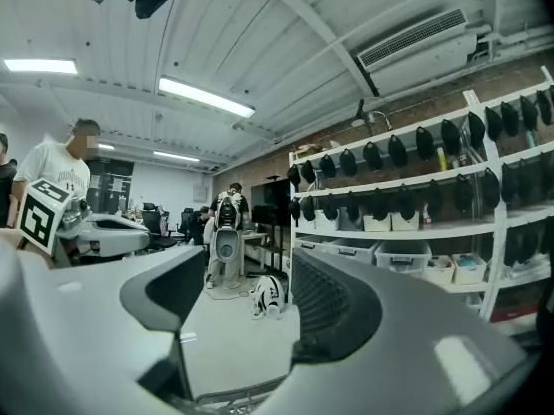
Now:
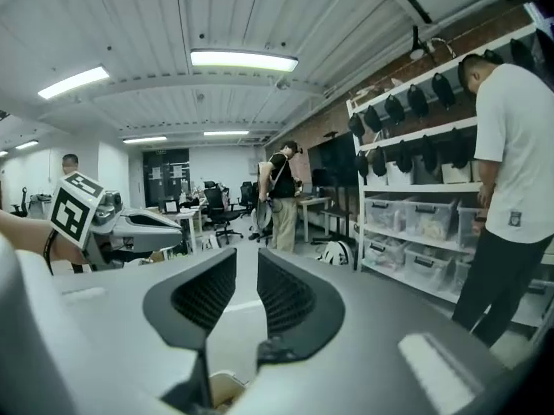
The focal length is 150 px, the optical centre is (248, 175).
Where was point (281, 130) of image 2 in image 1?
[231, 163]
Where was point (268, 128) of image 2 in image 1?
[218, 159]
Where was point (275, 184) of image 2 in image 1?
moved
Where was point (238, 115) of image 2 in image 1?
[192, 142]
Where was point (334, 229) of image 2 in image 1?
[269, 263]
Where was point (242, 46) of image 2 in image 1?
[210, 84]
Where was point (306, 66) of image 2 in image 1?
[262, 114]
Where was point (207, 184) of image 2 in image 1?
[146, 205]
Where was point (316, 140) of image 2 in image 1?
[260, 180]
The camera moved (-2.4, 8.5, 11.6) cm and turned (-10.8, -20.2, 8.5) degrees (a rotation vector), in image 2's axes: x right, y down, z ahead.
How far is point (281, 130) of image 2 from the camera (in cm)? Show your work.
Same point in image 1: (231, 163)
Lens distortion: small
Without the rotation = (231, 163) rotated by (10.8, 20.2, -8.5) degrees = (281, 132)
Disparity in y = 132 - 130 = 2 px, too small to triangulate
Estimated depth ≈ 421.8 cm
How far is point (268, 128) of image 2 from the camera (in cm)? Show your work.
Same point in image 1: (218, 159)
Lens distortion: small
Without the rotation = (218, 159) rotated by (10.8, 20.2, -8.5) degrees = (267, 130)
Disparity in y = 130 - 128 = 2 px, too small to triangulate
Estimated depth ≈ 418.7 cm
